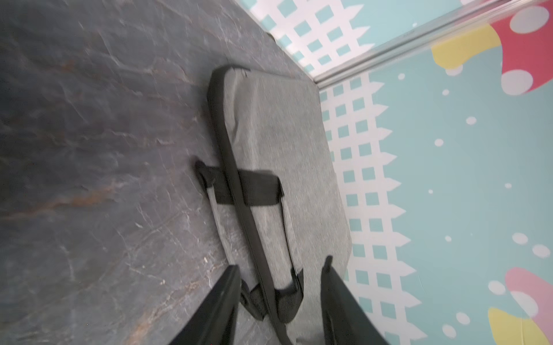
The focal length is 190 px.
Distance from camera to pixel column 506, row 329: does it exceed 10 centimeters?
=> yes
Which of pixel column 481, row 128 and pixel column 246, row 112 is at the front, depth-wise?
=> Pixel column 246, row 112, by the look of it.
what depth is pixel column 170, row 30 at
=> Its depth is about 20.2 centimeters.
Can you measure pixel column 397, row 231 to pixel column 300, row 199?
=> Estimated: 29.4 centimeters.
